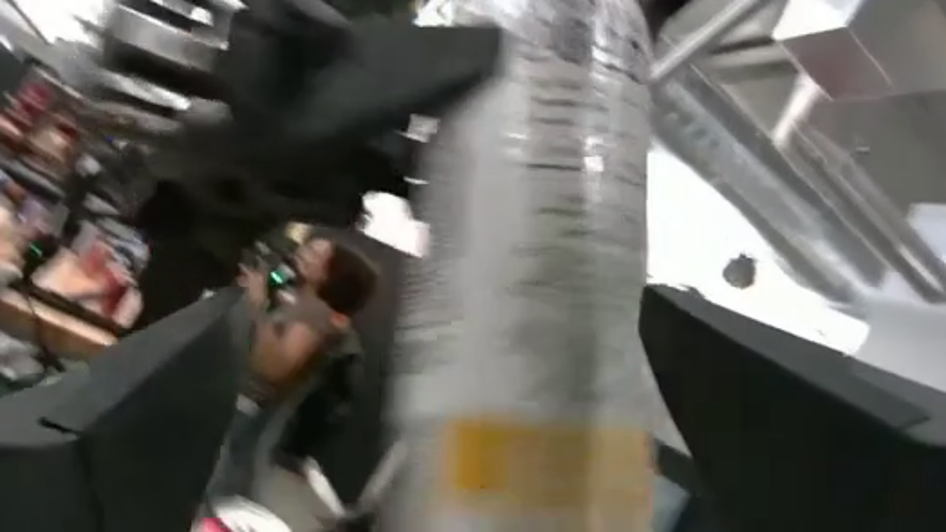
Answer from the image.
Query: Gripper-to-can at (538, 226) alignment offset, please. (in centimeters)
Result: 2.0 cm to the right and 0.9 cm up should do it.
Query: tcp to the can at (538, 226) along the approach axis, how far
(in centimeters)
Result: Around 2.1 cm to go.
